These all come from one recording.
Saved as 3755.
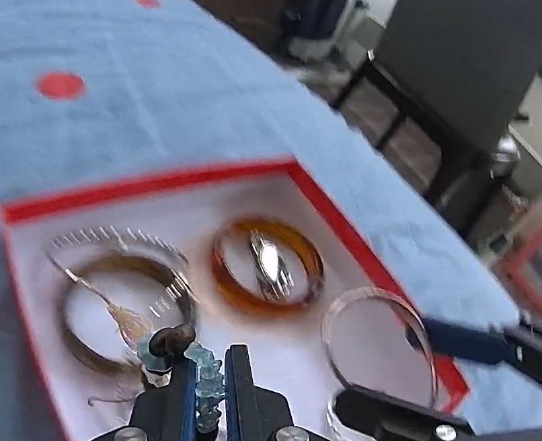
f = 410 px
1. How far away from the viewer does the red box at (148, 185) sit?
Around 236mm.
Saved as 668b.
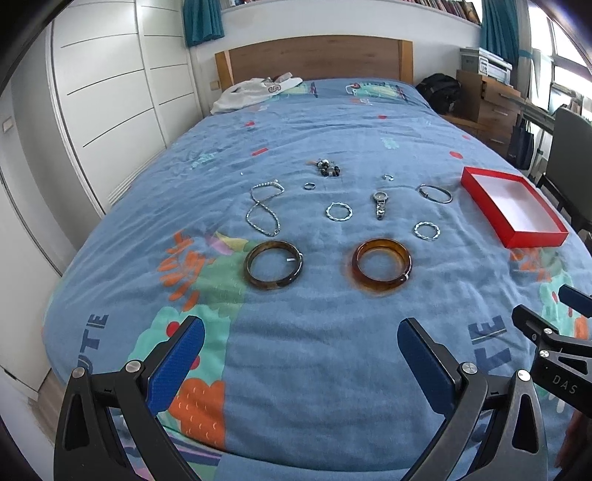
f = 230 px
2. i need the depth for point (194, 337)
It's 95mm away.
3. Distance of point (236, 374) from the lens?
202mm.
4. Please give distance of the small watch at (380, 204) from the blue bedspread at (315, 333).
233mm or so.
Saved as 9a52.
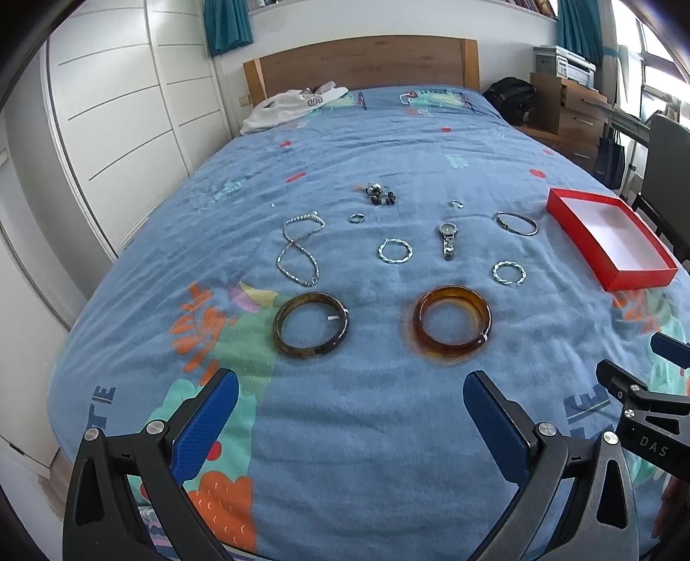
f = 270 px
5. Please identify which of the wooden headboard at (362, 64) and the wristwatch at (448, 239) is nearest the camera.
Closer: the wristwatch
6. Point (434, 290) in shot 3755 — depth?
324mm or so.
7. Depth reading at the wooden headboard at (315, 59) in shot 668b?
Looks like 1279mm.
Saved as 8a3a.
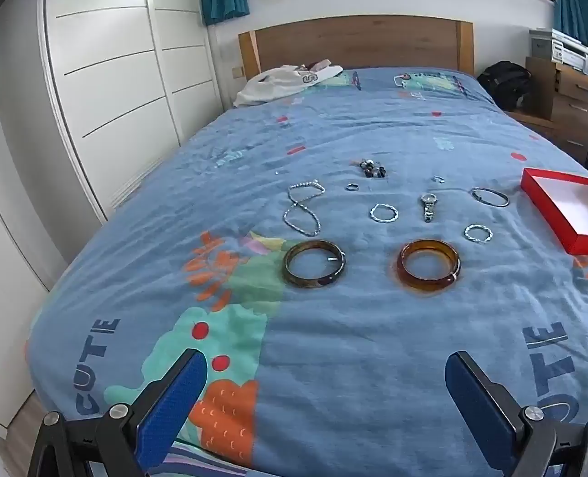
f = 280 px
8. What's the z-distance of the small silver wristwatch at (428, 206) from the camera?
383mm or so.
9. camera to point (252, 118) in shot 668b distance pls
Its depth is about 888mm.
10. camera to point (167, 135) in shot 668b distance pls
1233mm from the camera.
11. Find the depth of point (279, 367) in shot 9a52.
Somewhere near 233mm.
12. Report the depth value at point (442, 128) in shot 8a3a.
About 683mm.
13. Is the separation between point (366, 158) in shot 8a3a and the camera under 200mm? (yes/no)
No
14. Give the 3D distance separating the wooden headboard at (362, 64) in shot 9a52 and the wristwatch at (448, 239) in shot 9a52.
Close to 1673mm.
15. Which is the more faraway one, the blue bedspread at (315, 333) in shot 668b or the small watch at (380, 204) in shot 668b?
The small watch.
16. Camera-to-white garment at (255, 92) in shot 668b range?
I'd say 1172mm.
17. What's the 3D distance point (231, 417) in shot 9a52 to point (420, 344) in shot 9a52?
It comes to 185mm.
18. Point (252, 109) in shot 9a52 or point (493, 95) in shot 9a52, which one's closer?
I'd say point (493, 95) in shot 9a52.
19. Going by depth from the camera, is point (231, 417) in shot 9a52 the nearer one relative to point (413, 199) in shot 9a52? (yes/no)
Yes
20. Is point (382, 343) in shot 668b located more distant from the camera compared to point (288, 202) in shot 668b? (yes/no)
No
